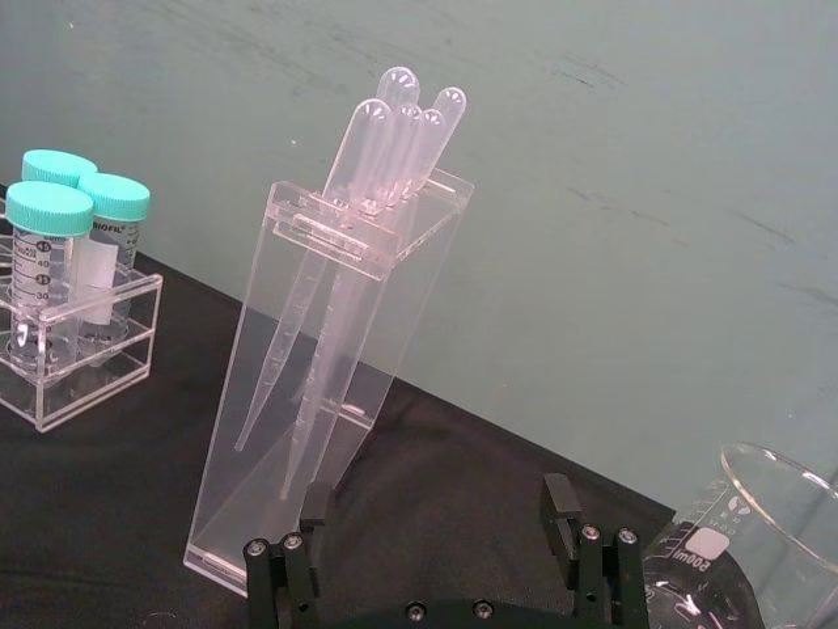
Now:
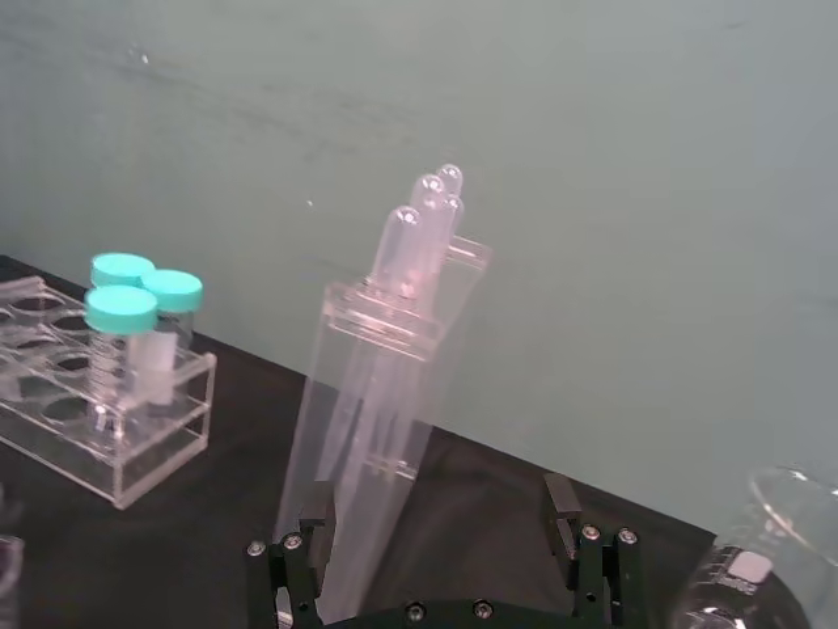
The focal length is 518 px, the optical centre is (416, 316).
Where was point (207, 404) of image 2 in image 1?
[151, 329]
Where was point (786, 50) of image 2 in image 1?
[808, 20]
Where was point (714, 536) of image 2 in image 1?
[673, 512]
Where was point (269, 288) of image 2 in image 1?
[243, 229]
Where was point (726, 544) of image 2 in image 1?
[685, 519]
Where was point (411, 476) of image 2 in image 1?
[367, 426]
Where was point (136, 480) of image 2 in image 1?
[64, 403]
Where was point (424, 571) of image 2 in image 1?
[371, 524]
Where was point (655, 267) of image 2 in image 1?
[643, 242]
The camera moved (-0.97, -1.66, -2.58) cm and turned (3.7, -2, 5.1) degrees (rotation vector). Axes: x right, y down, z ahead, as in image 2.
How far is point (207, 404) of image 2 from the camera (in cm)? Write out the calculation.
Same point in image 1: (151, 329)
Lens distortion: small
Corrected for the turn = (151, 329) rotated by (-3.7, 2, -5.1) degrees = (176, 385)
Parallax in x = 176 - 207 = -31 px
Pixels from centre = 176 - 416 = -240 px
Depth = (focal length * move right - pixels from centre * move ahead) / parallax = (518 * (-0.97) - (-240) * (-2.58)) / (-31) = (-502.46 - 619.2) / (-31) = -1121.66 / (-31) = 36.2 cm
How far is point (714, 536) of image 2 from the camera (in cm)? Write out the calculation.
Same point in image 1: (673, 512)
Lens distortion: small
Corrected for the turn = (673, 512) rotated by (-3.7, 2, -5.1) degrees = (722, 530)
Parallax in x = 722 - 714 = 8 px, too small to triangulate
Depth by eye ~ 42.4 cm
